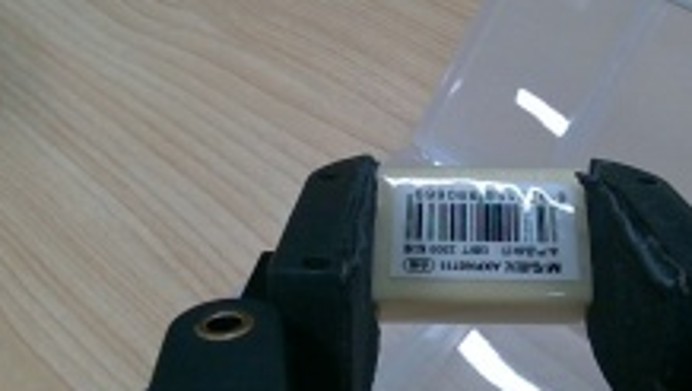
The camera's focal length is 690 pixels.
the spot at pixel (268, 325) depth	0.072 metres.
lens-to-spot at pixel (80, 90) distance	0.264 metres.
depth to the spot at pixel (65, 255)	0.217 metres.
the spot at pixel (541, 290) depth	0.092 metres.
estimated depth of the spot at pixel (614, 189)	0.090 metres.
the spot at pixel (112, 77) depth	0.267 metres.
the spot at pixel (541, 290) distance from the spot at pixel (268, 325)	0.040 metres.
